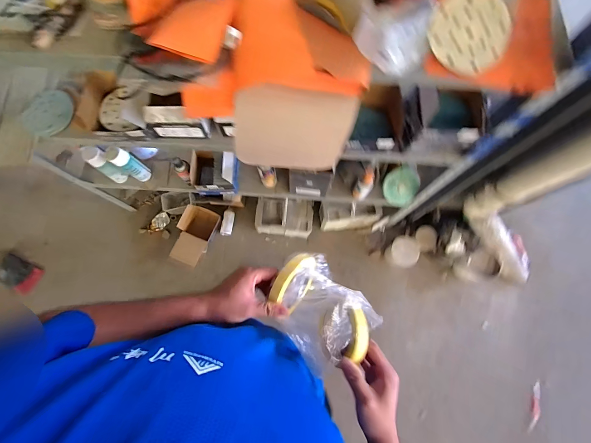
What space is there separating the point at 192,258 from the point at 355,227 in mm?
878

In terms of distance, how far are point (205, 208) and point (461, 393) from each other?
160.9cm

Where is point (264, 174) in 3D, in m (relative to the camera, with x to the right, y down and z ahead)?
(-0.124, -0.186, 1.090)

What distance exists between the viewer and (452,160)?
82.3 centimetres

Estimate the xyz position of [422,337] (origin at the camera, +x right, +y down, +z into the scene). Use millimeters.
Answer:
(643, 587, 1413)

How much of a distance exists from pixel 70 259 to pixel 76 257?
0.04m

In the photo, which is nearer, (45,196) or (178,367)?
(178,367)

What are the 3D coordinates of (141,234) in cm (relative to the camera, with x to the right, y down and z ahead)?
(-88.5, 7.5, 158.1)

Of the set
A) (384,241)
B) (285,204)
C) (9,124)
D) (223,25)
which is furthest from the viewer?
(384,241)

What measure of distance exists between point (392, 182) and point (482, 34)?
0.62 m

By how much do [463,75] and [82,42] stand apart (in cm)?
76.8

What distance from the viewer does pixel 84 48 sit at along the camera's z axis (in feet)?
1.89

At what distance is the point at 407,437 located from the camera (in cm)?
135.1

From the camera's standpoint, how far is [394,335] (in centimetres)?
144.6

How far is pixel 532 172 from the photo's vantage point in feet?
3.04

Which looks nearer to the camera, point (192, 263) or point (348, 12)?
point (348, 12)

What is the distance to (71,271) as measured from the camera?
1596 millimetres

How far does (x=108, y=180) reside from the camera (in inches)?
47.69

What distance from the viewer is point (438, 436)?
135.6 centimetres

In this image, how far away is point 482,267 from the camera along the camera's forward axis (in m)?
1.34

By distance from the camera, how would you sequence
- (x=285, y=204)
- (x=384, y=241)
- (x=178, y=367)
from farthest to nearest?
(x=384, y=241) → (x=285, y=204) → (x=178, y=367)

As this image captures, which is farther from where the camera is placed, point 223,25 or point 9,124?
point 9,124

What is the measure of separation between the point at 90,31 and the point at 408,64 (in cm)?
64.8
